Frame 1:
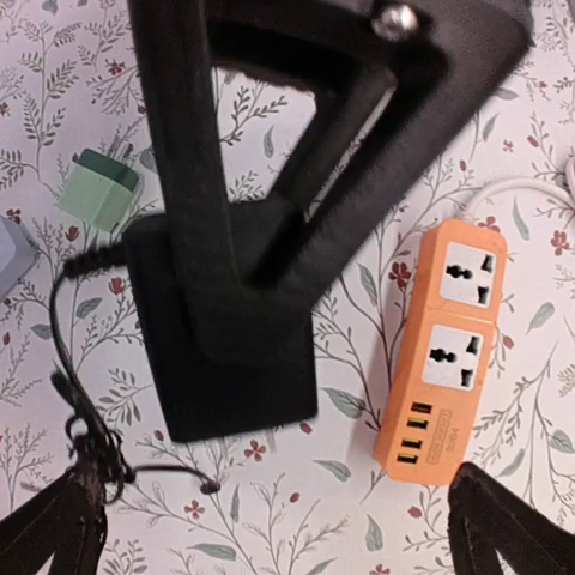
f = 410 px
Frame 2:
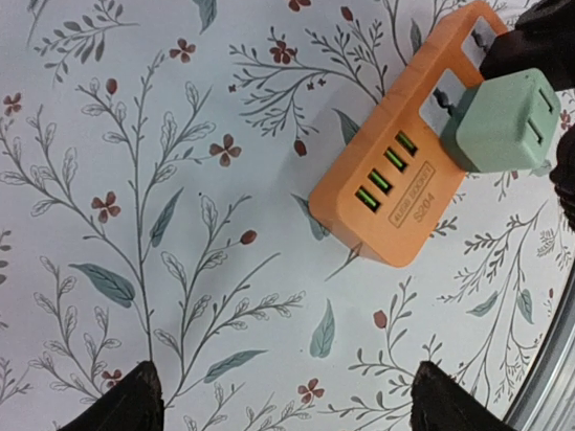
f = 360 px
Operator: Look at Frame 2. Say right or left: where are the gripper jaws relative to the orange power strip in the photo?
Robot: Left
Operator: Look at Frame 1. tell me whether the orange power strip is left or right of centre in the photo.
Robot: Right
